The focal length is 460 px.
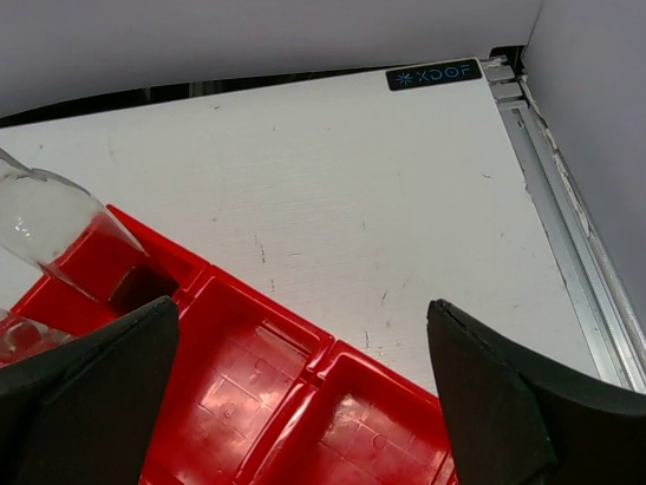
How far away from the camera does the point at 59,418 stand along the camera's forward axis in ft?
0.268

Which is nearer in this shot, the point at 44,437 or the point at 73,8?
the point at 44,437

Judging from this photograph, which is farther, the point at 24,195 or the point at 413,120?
the point at 413,120

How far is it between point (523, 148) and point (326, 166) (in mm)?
222

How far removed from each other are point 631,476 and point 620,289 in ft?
1.535

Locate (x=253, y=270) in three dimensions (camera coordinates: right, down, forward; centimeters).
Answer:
(-6.9, 2.8, 45.6)

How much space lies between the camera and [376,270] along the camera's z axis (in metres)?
0.445

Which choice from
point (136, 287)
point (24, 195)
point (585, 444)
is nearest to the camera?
point (585, 444)

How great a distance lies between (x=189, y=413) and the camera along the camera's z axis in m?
0.394

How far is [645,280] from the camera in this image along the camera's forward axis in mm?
422

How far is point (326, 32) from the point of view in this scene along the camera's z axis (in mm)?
544

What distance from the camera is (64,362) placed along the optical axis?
3.52 inches

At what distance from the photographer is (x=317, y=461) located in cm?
36.6

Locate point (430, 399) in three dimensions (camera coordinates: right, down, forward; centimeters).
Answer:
(7.3, 10.7, 31.1)

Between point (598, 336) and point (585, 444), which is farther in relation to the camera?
point (598, 336)

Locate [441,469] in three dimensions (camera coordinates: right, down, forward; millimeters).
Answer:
(91, 174, 347)

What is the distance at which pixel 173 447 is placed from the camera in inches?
15.07

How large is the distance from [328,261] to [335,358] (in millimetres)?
139

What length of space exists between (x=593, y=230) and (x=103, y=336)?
1.641 feet

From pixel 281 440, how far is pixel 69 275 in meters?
0.179

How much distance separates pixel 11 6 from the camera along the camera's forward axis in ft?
1.602

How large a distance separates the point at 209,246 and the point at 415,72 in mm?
320

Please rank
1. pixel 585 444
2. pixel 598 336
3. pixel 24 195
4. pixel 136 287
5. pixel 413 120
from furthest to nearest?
pixel 413 120 → pixel 598 336 → pixel 136 287 → pixel 24 195 → pixel 585 444
